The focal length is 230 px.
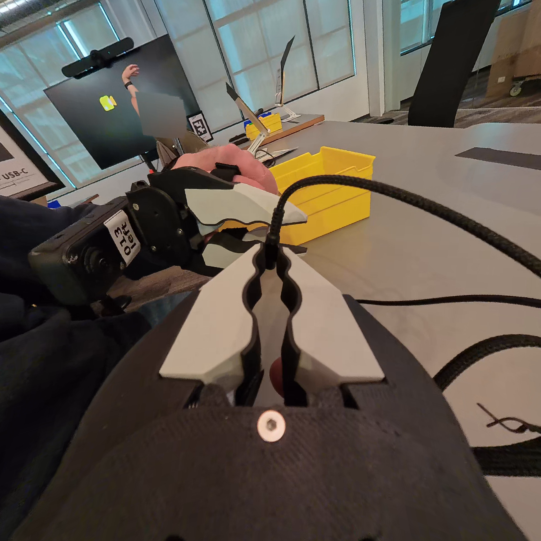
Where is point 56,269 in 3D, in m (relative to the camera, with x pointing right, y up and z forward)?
(-0.124, 0.001, 0.131)

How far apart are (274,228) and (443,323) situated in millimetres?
202

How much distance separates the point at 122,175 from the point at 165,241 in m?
4.915

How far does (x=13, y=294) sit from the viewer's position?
277 mm

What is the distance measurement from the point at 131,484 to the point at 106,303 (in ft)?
2.799

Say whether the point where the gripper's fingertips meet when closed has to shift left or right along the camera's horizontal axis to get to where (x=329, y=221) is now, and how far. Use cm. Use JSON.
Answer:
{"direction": "right", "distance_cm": 10.4}

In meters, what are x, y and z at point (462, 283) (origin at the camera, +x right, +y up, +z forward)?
(0.212, -0.014, 0.250)

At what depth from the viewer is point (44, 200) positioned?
107.8 cm

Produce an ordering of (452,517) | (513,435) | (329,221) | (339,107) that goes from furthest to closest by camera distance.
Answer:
(339,107) > (329,221) > (513,435) > (452,517)

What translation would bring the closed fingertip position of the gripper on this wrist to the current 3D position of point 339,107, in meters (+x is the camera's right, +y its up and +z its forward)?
(1.368, 3.196, 4.318)

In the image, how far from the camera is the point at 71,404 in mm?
225

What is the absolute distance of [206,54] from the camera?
377.1 cm

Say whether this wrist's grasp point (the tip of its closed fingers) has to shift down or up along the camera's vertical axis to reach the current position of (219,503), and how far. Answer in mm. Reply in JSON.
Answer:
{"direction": "down", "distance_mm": 55}

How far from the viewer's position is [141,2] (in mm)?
3252

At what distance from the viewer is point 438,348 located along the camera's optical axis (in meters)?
0.205

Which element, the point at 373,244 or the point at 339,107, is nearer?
the point at 373,244

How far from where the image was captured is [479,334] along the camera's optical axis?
0.204m

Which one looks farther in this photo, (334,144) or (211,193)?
(334,144)

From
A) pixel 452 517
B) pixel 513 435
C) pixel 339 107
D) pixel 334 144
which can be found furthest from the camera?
pixel 339 107

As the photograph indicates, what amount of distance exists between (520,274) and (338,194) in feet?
0.783

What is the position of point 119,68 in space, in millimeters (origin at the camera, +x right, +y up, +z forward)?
(-1802, 2406, 2705)

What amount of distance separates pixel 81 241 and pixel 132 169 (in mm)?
4860

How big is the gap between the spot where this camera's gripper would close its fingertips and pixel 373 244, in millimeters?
255

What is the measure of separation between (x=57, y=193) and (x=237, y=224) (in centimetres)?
538.7

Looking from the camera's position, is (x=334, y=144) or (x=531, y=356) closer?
(x=531, y=356)

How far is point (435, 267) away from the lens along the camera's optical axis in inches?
10.96

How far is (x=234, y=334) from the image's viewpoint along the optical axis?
76mm
